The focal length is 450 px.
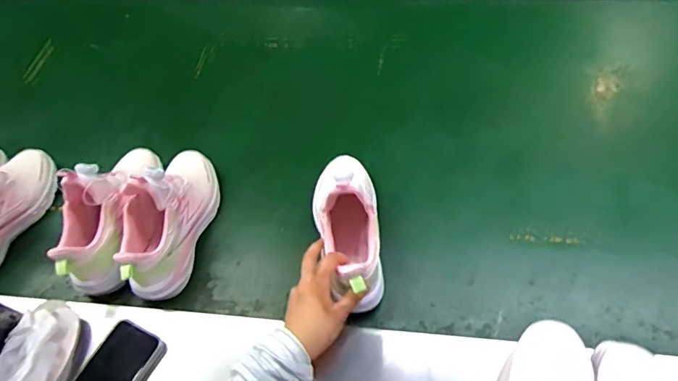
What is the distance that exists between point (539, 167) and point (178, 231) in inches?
22.09

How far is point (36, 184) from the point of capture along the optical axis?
2.384 ft

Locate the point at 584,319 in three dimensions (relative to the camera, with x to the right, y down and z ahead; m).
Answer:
(0.318, 0.167, 0.589)

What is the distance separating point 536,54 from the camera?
98.0 cm

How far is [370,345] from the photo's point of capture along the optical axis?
1.834 ft

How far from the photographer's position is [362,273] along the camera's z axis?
0.552 meters

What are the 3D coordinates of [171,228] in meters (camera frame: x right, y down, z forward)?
(-0.226, 0.051, 0.611)

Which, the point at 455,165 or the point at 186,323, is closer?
the point at 186,323

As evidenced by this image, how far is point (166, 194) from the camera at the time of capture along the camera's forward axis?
23.82 inches

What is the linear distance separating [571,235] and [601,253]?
1.70 inches

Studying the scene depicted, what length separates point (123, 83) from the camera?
104.4cm

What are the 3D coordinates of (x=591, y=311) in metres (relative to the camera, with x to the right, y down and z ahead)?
(0.331, 0.159, 0.594)

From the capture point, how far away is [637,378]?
1.521 ft

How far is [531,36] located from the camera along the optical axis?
0.992m

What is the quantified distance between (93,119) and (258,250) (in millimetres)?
635

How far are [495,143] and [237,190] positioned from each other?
17.61 inches

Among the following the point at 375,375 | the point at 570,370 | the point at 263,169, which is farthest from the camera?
the point at 263,169

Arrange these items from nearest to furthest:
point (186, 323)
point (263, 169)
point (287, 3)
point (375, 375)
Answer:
1. point (375, 375)
2. point (186, 323)
3. point (263, 169)
4. point (287, 3)

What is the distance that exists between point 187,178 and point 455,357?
1.533ft

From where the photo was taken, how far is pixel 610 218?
25.73 inches

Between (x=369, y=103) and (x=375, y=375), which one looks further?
(x=369, y=103)

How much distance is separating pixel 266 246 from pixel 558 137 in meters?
0.522

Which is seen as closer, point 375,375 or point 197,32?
point 375,375
